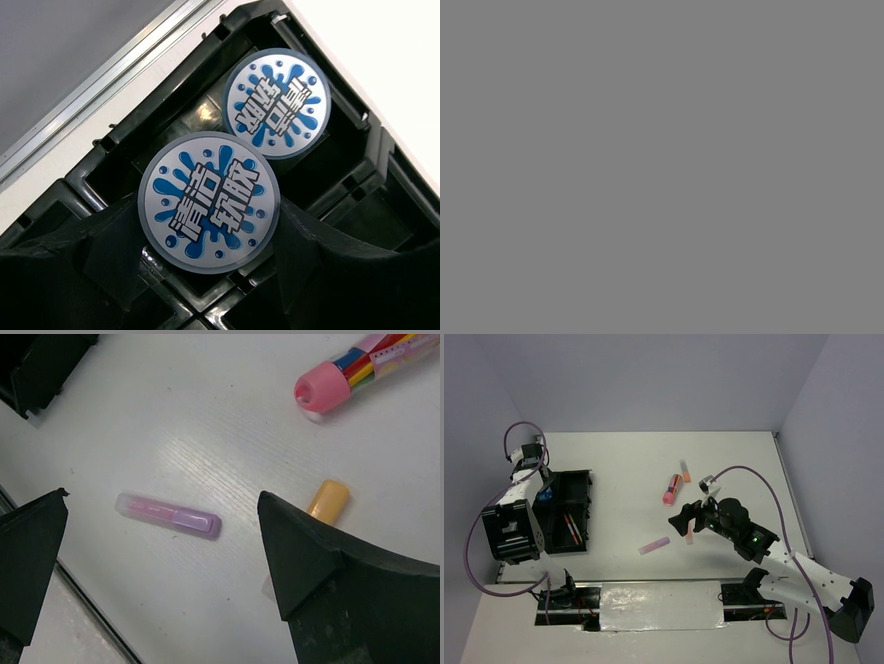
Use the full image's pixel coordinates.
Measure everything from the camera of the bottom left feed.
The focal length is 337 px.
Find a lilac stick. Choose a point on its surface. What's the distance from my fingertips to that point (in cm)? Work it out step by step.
Where the fingertips would meet: at (161, 499), depth: about 14.9 cm
Lilac stick: at (166, 514), depth: about 34.4 cm
Forward = object depth - fingertip depth = 34.4 - 14.9 = 19.5 cm
Right of the fingertips: about -0.1 cm
Down from the fingertips: about 4.1 cm
Distance = sqrt(forward^2 + right^2 + down^2) = sqrt(19.5^2 + (-0.1)^2 + 4.1^2) = 19.9 cm
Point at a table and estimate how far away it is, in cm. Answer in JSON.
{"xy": [235, 357], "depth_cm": 39.3}
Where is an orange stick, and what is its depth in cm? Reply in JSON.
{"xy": [327, 501], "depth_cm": 29.0}
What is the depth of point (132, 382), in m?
0.437
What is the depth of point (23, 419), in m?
0.492
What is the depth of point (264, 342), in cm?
38.5
